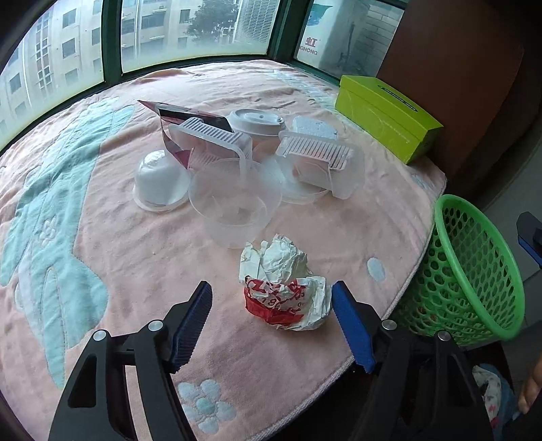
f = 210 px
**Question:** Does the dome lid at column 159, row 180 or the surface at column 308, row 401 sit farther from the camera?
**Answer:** I'd go with the dome lid at column 159, row 180.

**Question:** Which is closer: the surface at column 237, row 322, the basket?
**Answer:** The closer one is the surface at column 237, row 322.

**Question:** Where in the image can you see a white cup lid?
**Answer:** column 256, row 122

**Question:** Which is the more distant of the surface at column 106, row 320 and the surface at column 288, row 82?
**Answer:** The surface at column 288, row 82 is more distant.

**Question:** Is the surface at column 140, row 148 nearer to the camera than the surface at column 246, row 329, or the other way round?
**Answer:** The surface at column 246, row 329 sits closer.

